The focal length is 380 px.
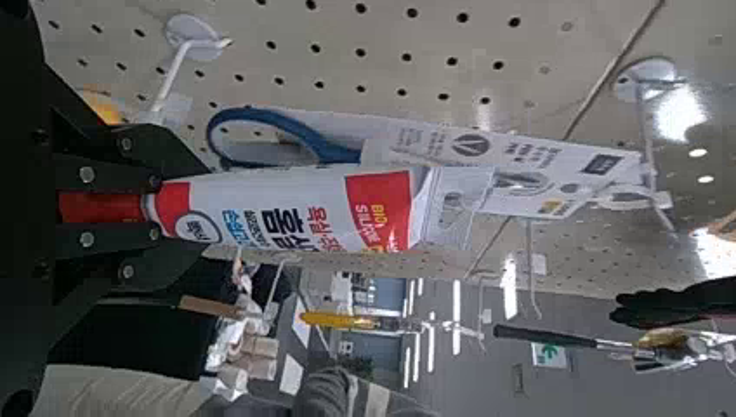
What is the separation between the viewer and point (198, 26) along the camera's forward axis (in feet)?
0.757

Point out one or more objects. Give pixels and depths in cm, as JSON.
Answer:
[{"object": "tube", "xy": [295, 209], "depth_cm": 9.4}]

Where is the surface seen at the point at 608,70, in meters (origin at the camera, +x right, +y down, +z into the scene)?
(0.146, -0.088, 0.229)

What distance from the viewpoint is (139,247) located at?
106 millimetres

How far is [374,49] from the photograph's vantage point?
23.4cm

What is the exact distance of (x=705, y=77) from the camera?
225 millimetres

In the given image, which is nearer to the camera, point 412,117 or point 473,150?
point 473,150

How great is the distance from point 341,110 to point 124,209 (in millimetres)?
195

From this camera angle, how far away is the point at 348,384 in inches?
33.16

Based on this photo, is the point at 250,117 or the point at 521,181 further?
the point at 521,181

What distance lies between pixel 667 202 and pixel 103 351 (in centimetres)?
144.6

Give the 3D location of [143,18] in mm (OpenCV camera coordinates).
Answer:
(-141, -121, 232)

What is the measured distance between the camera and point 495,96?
10.04 inches

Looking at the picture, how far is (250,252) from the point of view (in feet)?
1.779

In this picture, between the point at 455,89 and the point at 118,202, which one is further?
the point at 455,89

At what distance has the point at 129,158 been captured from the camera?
10.5cm

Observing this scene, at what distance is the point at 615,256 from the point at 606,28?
0.312 metres

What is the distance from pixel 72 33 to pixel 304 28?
0.524 ft
